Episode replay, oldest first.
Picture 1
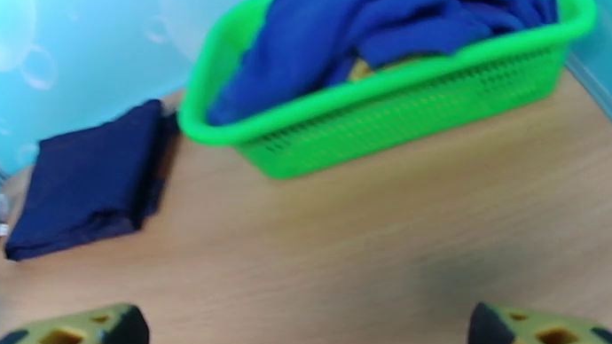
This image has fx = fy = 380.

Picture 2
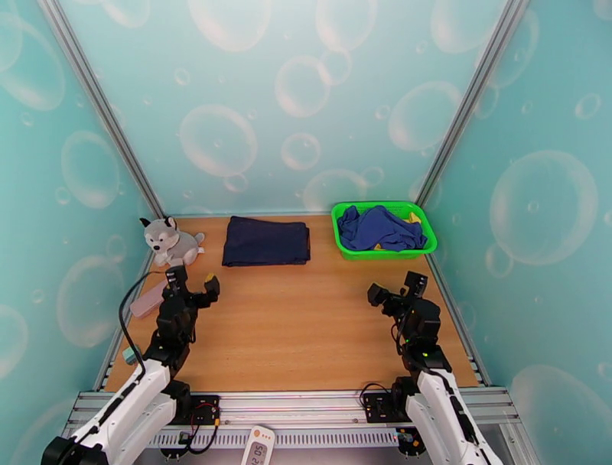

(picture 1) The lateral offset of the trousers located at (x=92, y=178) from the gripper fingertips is 27.5 centimetres to the left.
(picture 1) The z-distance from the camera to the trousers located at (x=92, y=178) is 40.8 centimetres.
